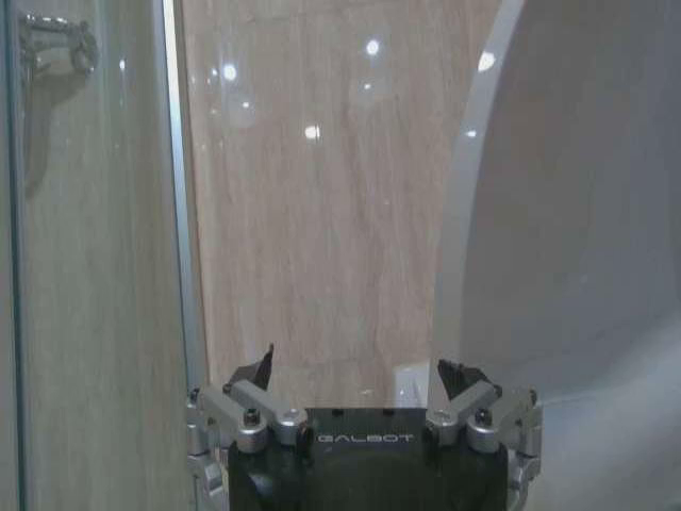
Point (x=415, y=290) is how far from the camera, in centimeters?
From where the picture was taken, point (x=415, y=290) is about 73.1 cm away.

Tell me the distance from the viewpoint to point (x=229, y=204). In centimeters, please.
The estimated depth of point (x=229, y=204) from the camera is 77.3 cm.

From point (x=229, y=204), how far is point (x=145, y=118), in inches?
Going straight from point (x=229, y=204) to point (x=145, y=118) covers 8.8 in.

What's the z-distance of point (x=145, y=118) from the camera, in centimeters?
The z-distance from the camera to point (x=145, y=118) is 74.8 cm.

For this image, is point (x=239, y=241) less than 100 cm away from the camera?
Yes.

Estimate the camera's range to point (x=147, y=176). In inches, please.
The distance between the lens and point (x=147, y=176) is 28.8 in.

